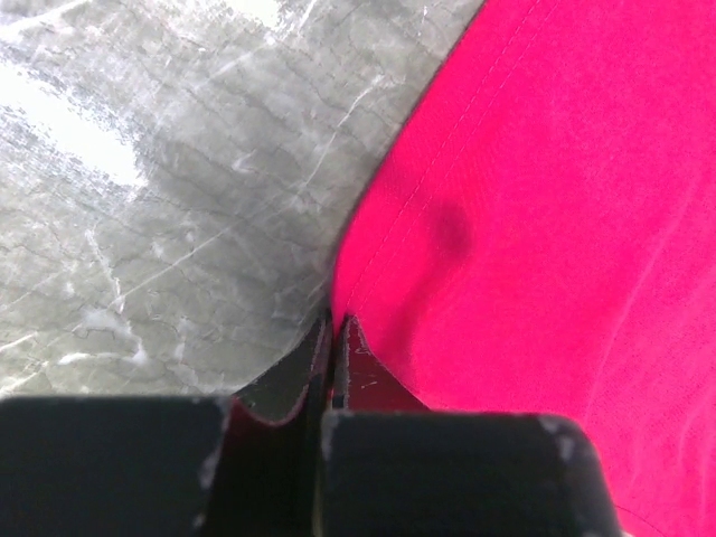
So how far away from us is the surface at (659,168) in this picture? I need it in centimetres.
16.5
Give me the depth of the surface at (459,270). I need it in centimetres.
15.7
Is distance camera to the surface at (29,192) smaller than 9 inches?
Yes
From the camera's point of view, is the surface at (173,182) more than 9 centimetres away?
Yes
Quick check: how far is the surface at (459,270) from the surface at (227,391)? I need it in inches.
3.6
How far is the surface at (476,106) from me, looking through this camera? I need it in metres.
0.135
